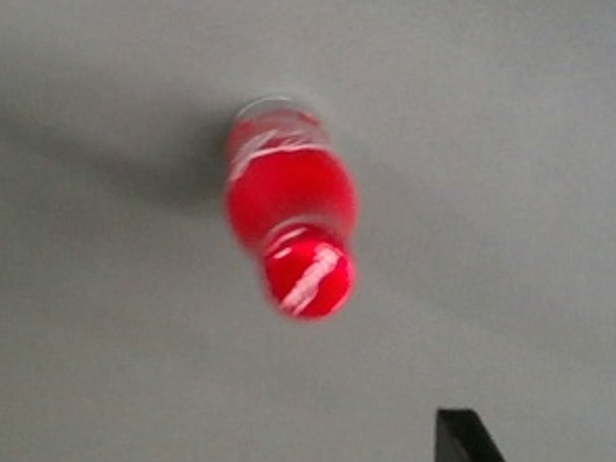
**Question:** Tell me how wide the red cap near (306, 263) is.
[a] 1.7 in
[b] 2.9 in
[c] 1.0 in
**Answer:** [c] 1.0 in

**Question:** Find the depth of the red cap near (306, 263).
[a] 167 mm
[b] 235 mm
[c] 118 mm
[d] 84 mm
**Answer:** [b] 235 mm

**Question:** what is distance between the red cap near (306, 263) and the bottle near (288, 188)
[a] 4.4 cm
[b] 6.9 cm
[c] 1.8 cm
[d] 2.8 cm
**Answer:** [a] 4.4 cm

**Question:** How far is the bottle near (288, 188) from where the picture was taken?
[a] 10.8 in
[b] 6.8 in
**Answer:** [a] 10.8 in

